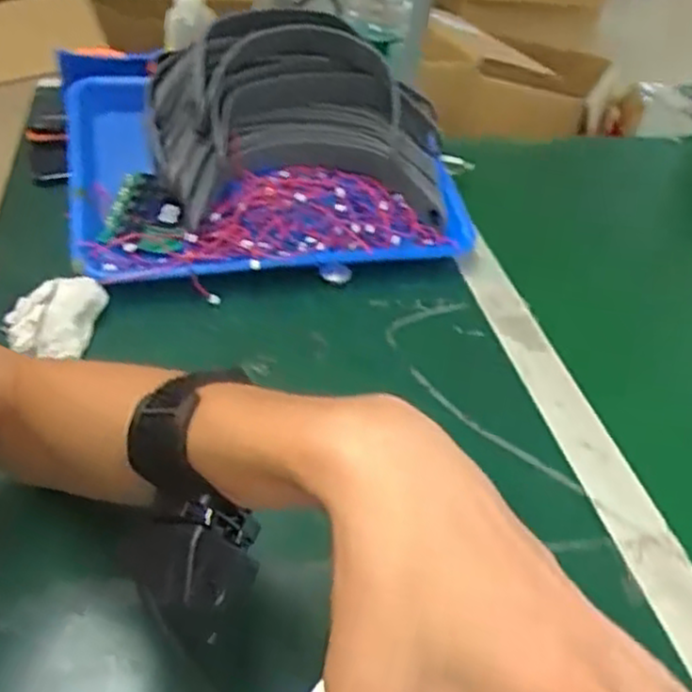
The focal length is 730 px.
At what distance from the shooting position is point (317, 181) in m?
0.665

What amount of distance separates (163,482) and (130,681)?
113 millimetres

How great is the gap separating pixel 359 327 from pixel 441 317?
0.220 ft

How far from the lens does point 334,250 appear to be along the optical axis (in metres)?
0.615

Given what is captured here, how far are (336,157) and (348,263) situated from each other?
0.130 metres

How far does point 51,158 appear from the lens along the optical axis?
0.771 m

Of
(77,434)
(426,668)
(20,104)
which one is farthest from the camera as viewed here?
(20,104)

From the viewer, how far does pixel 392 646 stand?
21.4 centimetres

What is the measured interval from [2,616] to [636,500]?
369mm

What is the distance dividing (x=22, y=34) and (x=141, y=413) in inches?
40.50

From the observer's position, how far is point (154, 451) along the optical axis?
30.0 cm

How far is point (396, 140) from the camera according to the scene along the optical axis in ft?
2.245

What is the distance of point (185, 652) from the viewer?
13.99 inches

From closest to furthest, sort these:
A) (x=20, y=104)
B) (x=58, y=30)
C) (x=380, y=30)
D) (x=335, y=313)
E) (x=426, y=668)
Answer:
(x=426, y=668) < (x=335, y=313) < (x=380, y=30) < (x=58, y=30) < (x=20, y=104)

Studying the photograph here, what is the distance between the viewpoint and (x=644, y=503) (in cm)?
45.9

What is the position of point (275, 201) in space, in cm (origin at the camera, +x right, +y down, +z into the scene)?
(-6.2, -12.6, 63.6)

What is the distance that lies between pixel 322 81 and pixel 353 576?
22.73 inches

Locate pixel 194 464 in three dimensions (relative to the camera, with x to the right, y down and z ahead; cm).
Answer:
(-6.1, 4.7, 29.1)

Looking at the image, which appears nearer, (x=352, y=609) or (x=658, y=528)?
(x=352, y=609)

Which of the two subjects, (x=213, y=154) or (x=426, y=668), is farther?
(x=213, y=154)

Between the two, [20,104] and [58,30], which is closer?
[58,30]

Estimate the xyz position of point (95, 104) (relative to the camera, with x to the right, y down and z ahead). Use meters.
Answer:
(-0.237, -0.228, 0.689)

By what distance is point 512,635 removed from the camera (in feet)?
0.692
